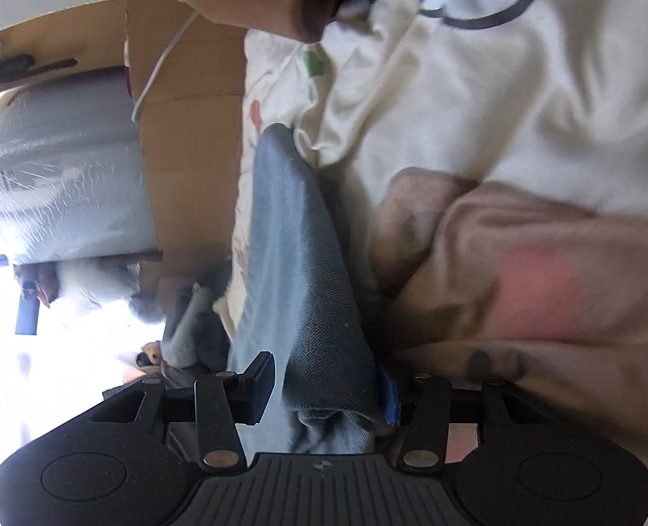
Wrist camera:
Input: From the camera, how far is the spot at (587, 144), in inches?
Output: 2.6 in
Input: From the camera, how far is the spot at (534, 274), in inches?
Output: 3.4 in
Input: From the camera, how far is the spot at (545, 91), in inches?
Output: 2.9 in
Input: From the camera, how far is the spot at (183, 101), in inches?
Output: 20.9 in
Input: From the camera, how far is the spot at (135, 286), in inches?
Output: 37.3 in
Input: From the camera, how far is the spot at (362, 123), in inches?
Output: 6.7 in
